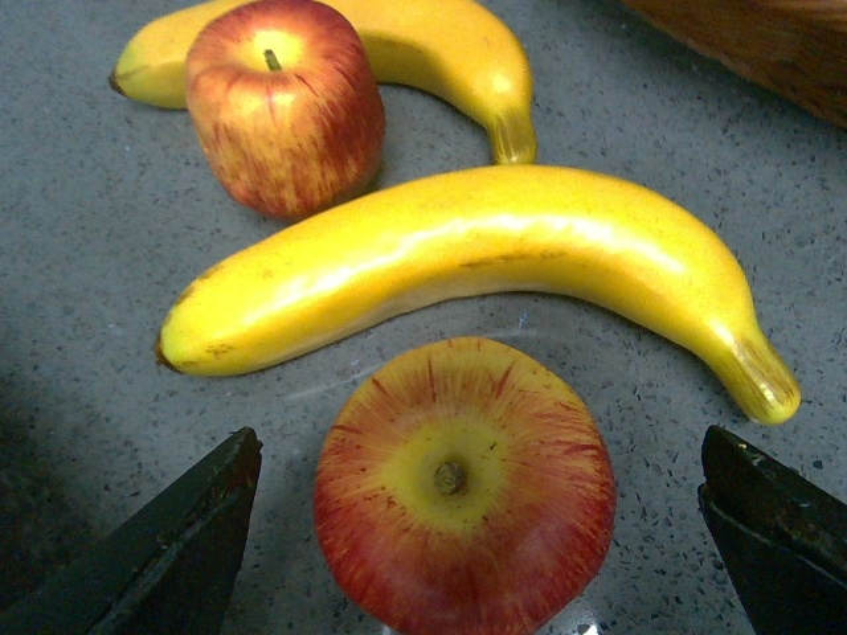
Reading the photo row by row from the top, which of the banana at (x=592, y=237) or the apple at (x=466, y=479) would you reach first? the banana
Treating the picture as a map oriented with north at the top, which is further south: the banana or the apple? the apple
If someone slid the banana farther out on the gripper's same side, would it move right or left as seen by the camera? right
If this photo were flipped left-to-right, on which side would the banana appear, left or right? left
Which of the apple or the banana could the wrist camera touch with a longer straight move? the banana
